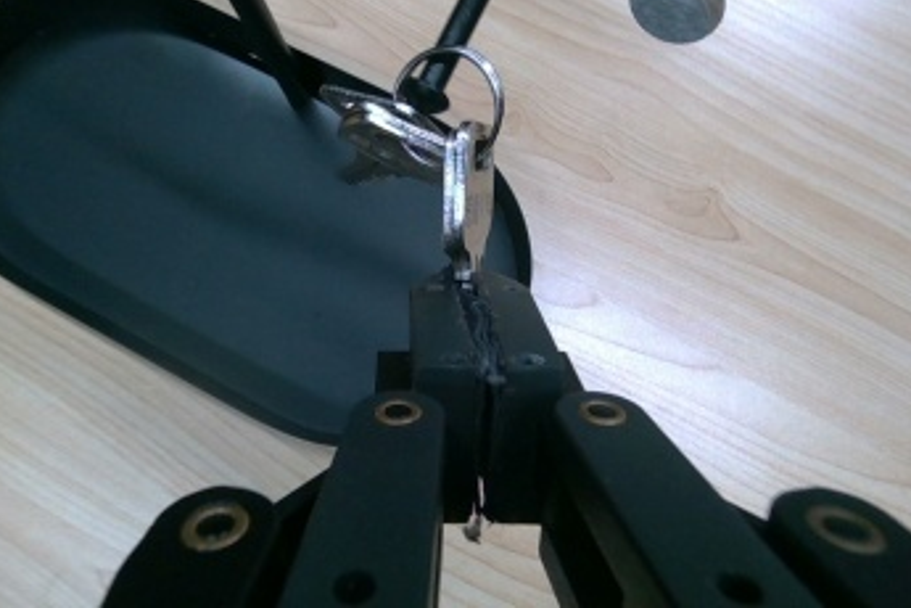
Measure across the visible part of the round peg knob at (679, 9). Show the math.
Actual span ≈ 4.8 cm
Edge pixels: (632, 9), (724, 9)
Apparent span = 724 - 632 = 92 px
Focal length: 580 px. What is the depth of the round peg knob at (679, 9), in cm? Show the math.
Distance from the camera = focal length · actual span / apparent span = 580 · 4.8 / 92 = 30.3 cm
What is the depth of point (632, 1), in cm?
29.5
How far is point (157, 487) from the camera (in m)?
0.262
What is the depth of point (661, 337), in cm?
26.8
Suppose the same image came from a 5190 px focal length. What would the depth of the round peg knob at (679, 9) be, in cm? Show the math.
Distance from the camera = focal length · actual span / apparent span = 5190 · 4.8 / 92 = 270.8 cm
